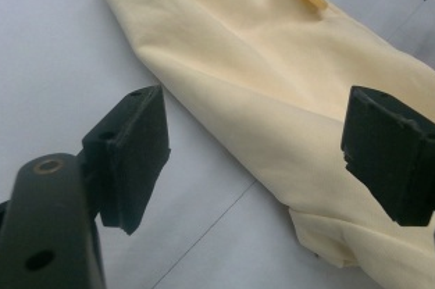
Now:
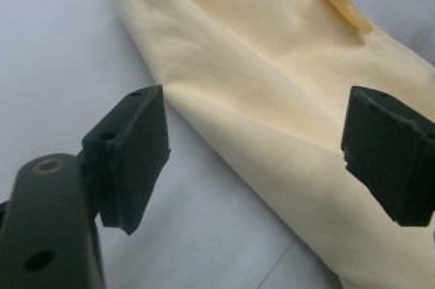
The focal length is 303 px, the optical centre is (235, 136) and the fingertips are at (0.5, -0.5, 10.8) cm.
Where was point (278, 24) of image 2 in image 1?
[243, 1]
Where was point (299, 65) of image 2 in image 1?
[263, 38]
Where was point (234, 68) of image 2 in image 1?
[199, 34]
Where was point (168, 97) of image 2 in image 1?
[141, 58]
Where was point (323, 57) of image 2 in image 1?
[284, 30]
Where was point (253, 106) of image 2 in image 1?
[219, 68]
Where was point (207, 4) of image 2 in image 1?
out of view
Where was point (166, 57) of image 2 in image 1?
[140, 23]
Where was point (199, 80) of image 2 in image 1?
[169, 44]
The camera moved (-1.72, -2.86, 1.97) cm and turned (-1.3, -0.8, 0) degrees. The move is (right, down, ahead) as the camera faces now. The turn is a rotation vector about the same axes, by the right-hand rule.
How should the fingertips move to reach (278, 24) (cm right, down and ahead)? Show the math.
In image 1: (243, 1)
Lens distortion: small
Corrected for the turn = (243, 1) rotated by (1.3, 0.8, 0) degrees = (247, -7)
Disparity in x = 247 - 278 = -31 px
Pixels from centre = 247 - 235 = 12 px
Depth = (focal length * move right - pixels from centre * move ahead) / disparity = (303 * (-1.72) - 12 * 1.97) / (-31) = (-521.16 - 23.64) / (-31) = -544.8 / (-31) = 17.6 cm
Right of the camera = (x - centre x) * depth / focal length = (278 - 235) * 17.6 / 303 = 2.5 cm
Down from the camera = (y - centre y) * depth / focal length = (24 - 136) * 17.6 / 303 = -6.5 cm
From the fingertips = (right, down, depth) - fingertips = (2.5, -6.5, 17.6) - (0.5, -0.5, 10.8) = (2.0, -6.0, 6.8) cm
Between the fingers? no
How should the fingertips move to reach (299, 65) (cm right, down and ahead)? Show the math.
In image 1: (263, 38)
Lens distortion: small
Corrected for the turn = (263, 38) rotated by (1.3, 0.8, 0) degrees = (268, 30)
Disparity in y = 30 - 65 = -35 px
Pixels from centre = 30 - 136 = -106 px
Depth = (focal length * move down - pixels from centre * move ahead) / disparity = (303 * (-2.86) - (-106) * 1.97) / (-35) = (-866.58 - (-208.82)) / (-35) = -657.76 / (-35) = 18.8 cm
Right of the camera = (x - centre x) * depth / focal length = (299 - 235) * 18.8 / 303 = 4.0 cm
Down from the camera = (y - centre y) * depth / focal length = (65 - 136) * 18.8 / 303 = -4.4 cm
From the fingertips = (right, down, depth) - fingertips = (4.0, -4.4, 18.8) - (0.5, -0.5, 10.8) = (3.5, -3.9, 8.0) cm
Between the fingers? no
